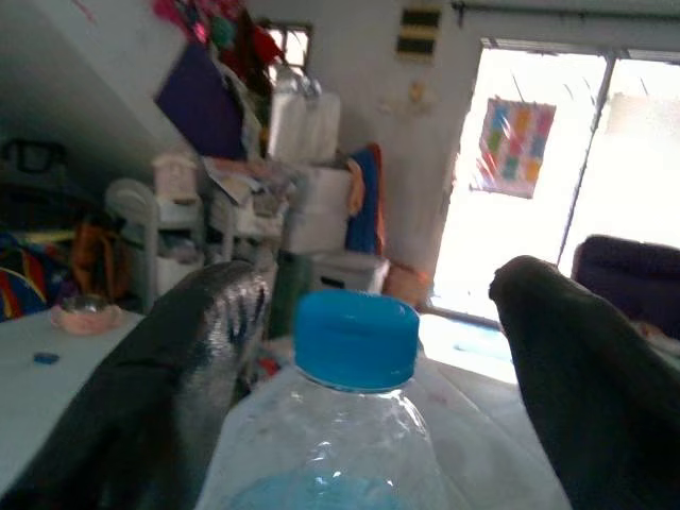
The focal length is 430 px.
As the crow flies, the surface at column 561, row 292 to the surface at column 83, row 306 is forty-four inches.
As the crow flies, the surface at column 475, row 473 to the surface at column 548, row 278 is fourteen inches.
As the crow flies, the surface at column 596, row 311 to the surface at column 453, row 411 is nineteen inches.
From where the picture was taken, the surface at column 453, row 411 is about twenty inches away.
